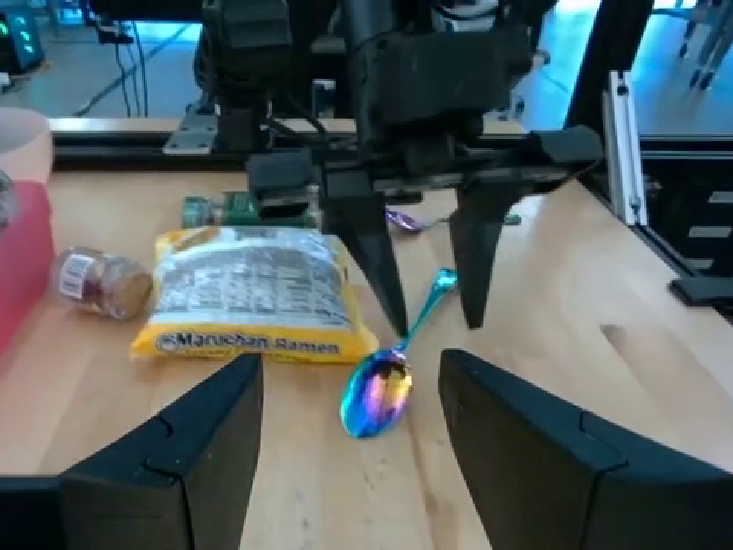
Q: Say the ramen pack is blown rightward. Does it drift toward the middle or the edge of the image?
A) the edge
B) the middle
A: B
Q: A hand reaching in from which edge of the photo is more likely to knock the ramen pack, left or right?
A) right
B) left
A: B
